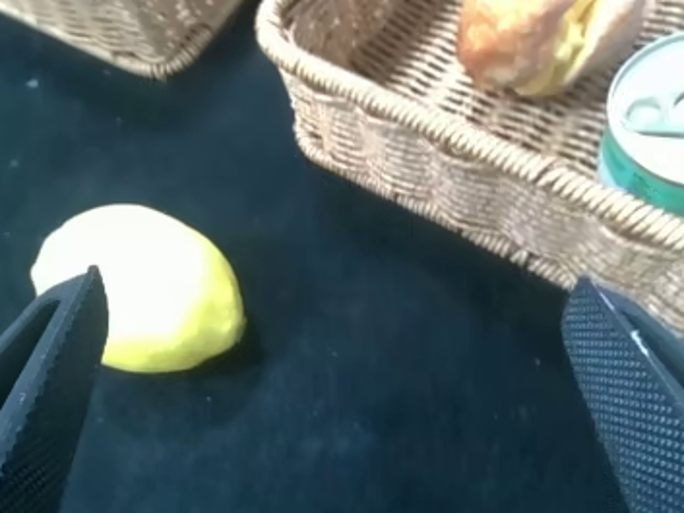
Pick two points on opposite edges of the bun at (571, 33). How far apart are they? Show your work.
Real size ≈ 6.8 cm
Opposite edges: (458, 33), (636, 33)
Apparent size = 636 - 458 = 178 px
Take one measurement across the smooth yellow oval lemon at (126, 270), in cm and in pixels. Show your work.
Real size ≈ 7.8 cm
Opposite edges: (77, 216), (207, 357)
Apparent size = √((207 - 77)² + (357 - 216)²) = 192 px
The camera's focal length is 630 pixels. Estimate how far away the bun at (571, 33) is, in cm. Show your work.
Depth = focal length · real size / apparent size = 630 · 6.8 / 178 = 24.1 cm
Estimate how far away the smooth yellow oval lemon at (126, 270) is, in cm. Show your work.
Depth = focal length · real size / apparent size = 630 · 7.8 / 192 = 25.6 cm
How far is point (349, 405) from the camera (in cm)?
25.1
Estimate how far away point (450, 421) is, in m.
0.239
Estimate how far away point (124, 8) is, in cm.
30.6
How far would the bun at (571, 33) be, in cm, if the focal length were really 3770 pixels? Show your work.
Depth = focal length · real size / apparent size = 3770 · 6.8 / 178 = 144.0 cm
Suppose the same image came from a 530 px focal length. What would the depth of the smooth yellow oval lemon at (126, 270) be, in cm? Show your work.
Depth = focal length · real size / apparent size = 530 · 7.8 / 192 = 21.5 cm
